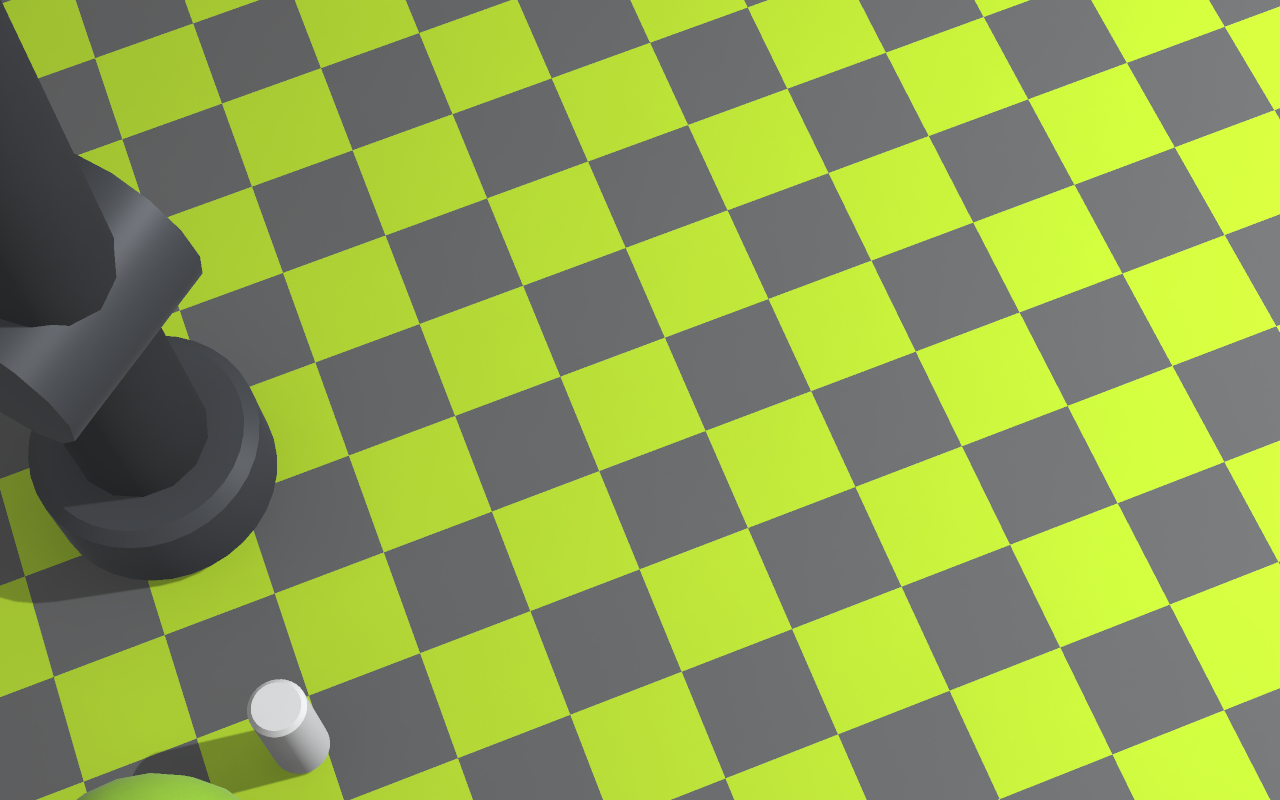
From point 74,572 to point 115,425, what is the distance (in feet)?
0.30

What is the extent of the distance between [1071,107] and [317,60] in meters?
0.26

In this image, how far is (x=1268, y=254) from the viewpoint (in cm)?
81.5

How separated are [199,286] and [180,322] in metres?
0.01

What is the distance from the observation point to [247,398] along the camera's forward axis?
783mm

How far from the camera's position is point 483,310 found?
32.59 inches

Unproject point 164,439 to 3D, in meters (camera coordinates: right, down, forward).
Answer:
(-0.143, 0.012, 0.747)

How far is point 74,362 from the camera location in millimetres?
671

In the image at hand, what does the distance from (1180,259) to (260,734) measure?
13.16 inches

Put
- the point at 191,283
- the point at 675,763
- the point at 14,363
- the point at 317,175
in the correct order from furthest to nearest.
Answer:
1. the point at 317,175
2. the point at 675,763
3. the point at 191,283
4. the point at 14,363

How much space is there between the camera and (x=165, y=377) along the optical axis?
28.78 inches

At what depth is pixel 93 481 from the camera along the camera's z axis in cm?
76.8

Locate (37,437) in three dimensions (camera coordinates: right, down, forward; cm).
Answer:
(-18.9, 1.2, 78.0)

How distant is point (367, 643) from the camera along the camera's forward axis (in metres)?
0.78

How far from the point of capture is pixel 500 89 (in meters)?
0.86

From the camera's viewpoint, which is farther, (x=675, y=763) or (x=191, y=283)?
(x=675, y=763)

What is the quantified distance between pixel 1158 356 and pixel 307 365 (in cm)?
27.8

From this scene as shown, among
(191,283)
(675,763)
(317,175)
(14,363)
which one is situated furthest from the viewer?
(317,175)

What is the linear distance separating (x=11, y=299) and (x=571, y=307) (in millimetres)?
226

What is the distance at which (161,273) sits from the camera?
687 millimetres

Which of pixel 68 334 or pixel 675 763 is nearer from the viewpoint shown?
pixel 68 334

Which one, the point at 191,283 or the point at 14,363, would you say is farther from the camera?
the point at 191,283

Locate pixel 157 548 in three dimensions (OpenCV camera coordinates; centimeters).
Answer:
(-14.9, 4.6, 76.8)
